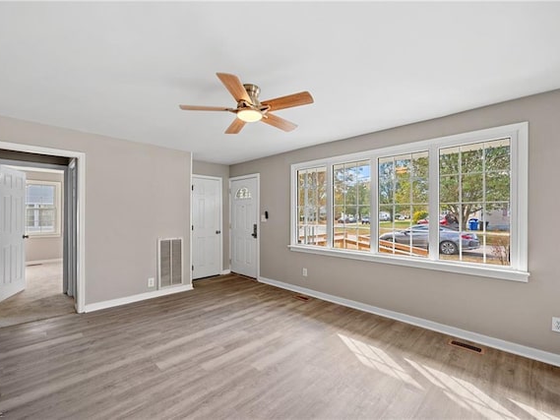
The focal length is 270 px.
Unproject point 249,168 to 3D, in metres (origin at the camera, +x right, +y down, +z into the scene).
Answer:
(-0.63, -0.86, 5.62)

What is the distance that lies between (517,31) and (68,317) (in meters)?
5.30

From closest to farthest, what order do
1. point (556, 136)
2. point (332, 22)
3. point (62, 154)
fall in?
point (332, 22), point (556, 136), point (62, 154)

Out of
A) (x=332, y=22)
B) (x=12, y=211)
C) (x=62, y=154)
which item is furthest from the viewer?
(x=12, y=211)

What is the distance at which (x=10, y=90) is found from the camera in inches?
99.0

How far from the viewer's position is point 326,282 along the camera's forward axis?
426 cm

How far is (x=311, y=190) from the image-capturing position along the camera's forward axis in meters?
4.59

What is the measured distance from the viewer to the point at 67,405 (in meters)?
1.96

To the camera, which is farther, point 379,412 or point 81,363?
point 81,363

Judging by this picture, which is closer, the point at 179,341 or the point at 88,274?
the point at 179,341

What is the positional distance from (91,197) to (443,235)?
4.63 metres

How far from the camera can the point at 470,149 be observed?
295cm

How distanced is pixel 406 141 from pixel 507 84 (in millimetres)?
1151

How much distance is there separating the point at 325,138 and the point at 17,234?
5.33 metres

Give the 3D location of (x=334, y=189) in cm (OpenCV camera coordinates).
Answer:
(87, -33, 428)

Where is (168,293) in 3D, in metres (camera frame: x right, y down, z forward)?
(-1.87, 1.41, 4.58)

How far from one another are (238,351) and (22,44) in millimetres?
2969

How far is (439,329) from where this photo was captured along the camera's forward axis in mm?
3072

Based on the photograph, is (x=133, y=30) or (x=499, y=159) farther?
(x=499, y=159)

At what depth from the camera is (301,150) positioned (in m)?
4.64

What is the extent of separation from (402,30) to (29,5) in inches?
84.8

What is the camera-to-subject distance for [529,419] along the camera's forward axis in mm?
1781

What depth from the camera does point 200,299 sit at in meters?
4.30
